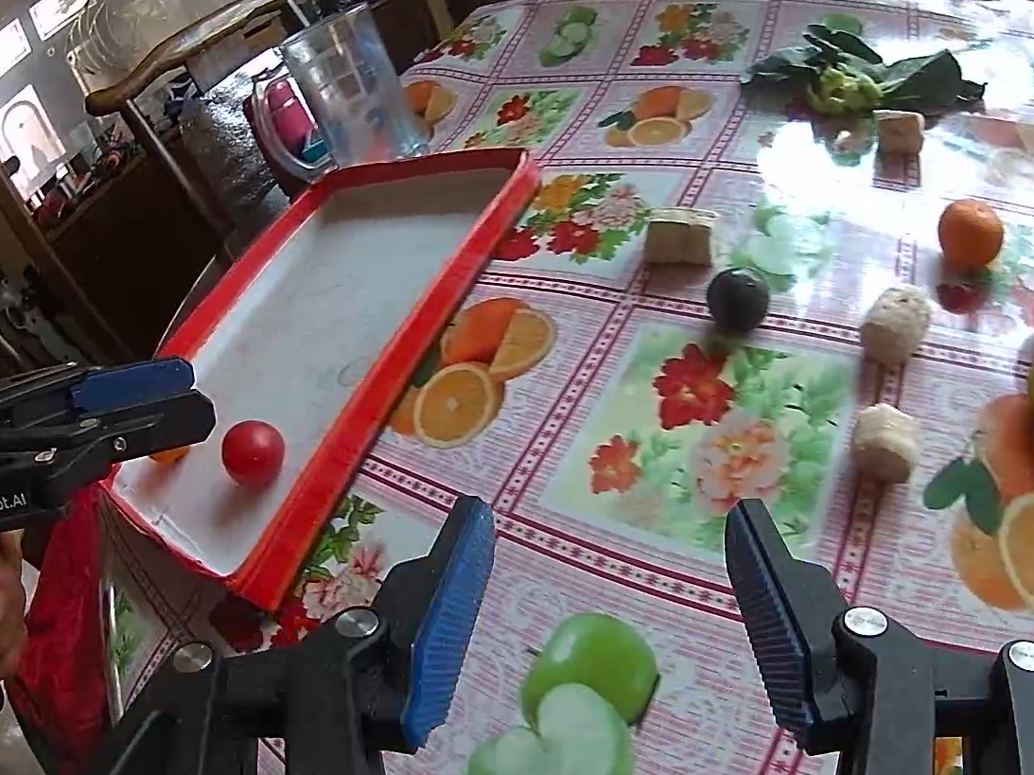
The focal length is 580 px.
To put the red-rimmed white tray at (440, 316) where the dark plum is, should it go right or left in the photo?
Right.

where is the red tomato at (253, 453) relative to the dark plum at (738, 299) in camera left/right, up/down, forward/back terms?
Left by 217 mm, down by 68 mm and back by 5 mm.

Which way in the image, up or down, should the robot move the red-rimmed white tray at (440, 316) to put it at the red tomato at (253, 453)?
Down.

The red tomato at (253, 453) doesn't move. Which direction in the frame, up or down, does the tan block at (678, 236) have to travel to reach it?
Down.

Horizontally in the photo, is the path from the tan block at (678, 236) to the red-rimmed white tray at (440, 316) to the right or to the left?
Left.

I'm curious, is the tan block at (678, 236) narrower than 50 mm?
Yes.

